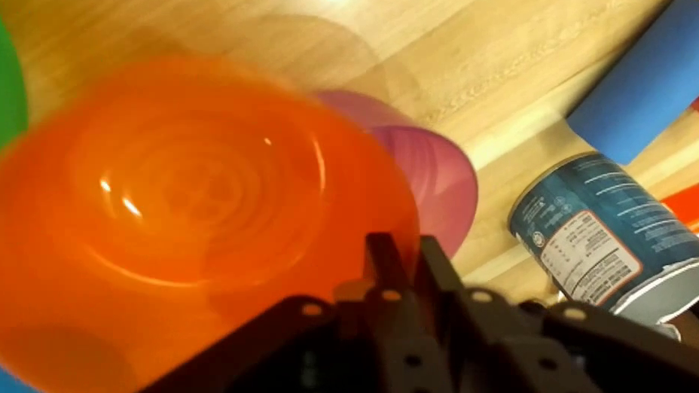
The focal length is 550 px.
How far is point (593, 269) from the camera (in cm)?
29.5
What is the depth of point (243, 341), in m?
0.107
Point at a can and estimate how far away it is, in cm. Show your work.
Position in the image: (628, 263)
Edge pixels: (534, 181), (684, 310)
Size in pixels = sqrt((684 - 534)^2 + (310 - 181)^2) = 198 px
Real size ≈ 11.0 cm
Distance = focal length * real size / size in pixels = 550 * 11.0 / 198 = 30.6 cm
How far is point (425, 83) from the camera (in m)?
0.245
